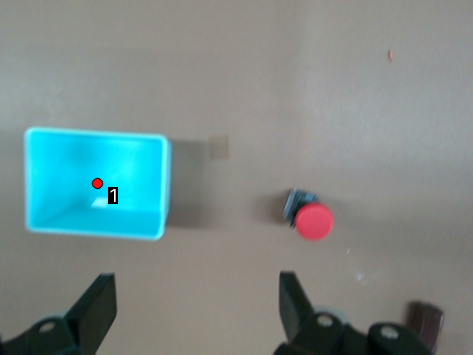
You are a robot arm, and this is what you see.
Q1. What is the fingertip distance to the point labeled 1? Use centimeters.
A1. 26.9 centimetres.

